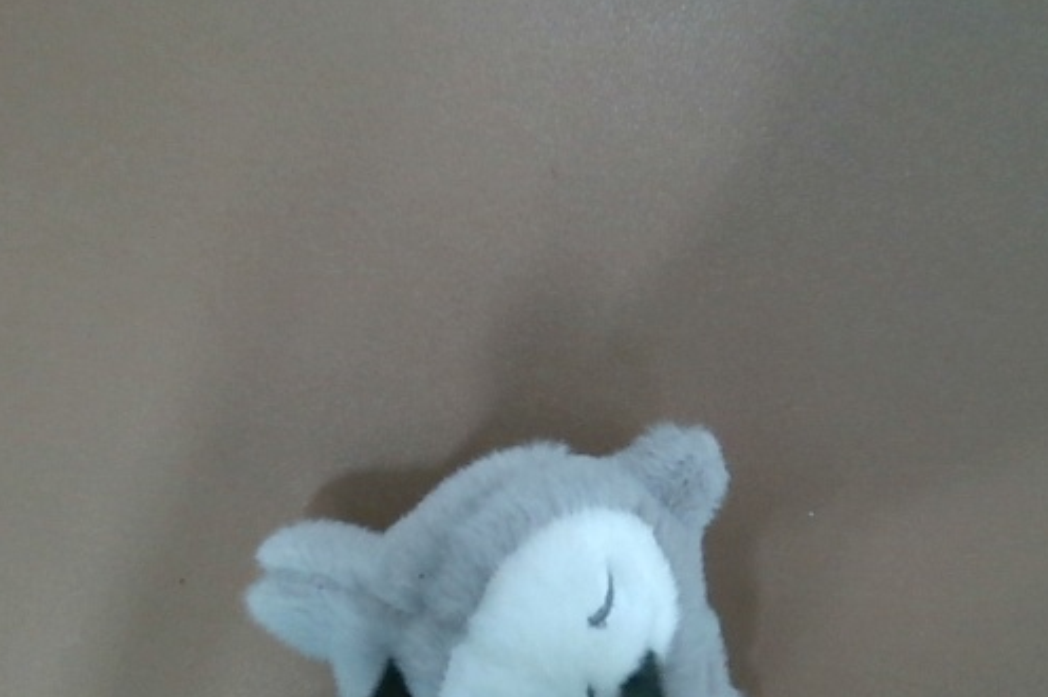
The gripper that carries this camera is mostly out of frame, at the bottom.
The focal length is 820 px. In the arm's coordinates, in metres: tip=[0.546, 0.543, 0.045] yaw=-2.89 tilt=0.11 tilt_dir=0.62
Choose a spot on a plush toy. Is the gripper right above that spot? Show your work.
Plush toy: pixel (529, 626)
Where the gripper would land: (521, 693)
Error right in the picture ≈ 0.006 m
Error up in the picture ≈ 0.026 m
Picture right, in the arm's axes = (cos(yaw), sin(yaw)) = (cos(-2.89), sin(-2.89)) = (-0.969, -0.249)
Picture up, in the arm's axes = (-sin(yaw), cos(yaw)) = (0.249, -0.969)
Move = error right × picture right + error up × picture up = 0.006 × (-0.969, -0.249) + 0.026 × (0.249, -0.969) = (0.001, -0.027) m
New position = tip + move = (0.546, 0.543) + (0.001, -0.027) = (0.547, 0.516) m
Distance to move = √(0.001² + (-0.027)²) = 0.027 m
Lined up (within 0.02 m)? 0.027 ≥ 0.02, so no
